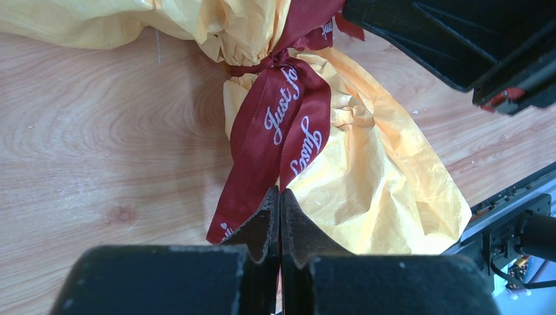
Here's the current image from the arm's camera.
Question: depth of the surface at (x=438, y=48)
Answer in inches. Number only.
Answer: 5.9

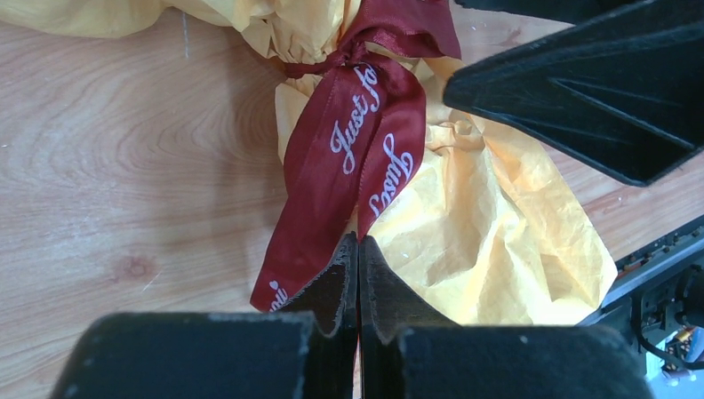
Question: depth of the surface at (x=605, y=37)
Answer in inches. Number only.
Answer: 4.1

